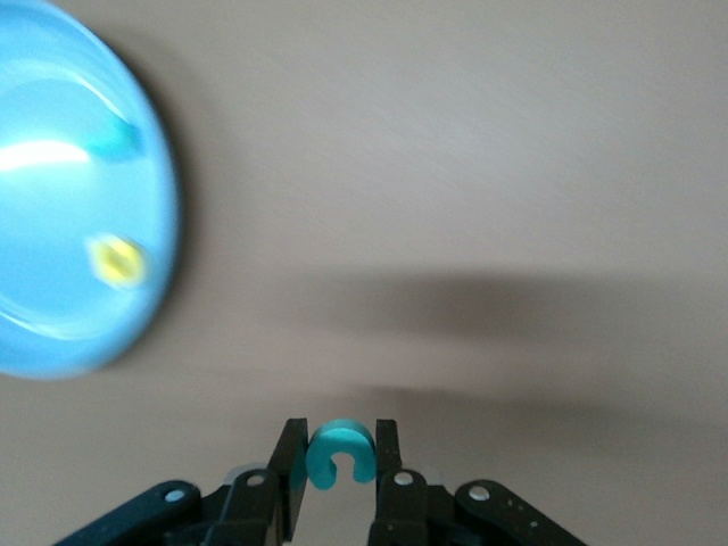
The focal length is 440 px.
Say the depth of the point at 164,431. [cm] 25.9
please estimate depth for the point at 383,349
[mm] 225
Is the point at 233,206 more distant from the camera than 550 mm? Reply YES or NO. NO
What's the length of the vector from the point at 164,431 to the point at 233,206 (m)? 0.141
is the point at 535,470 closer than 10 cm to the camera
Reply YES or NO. NO
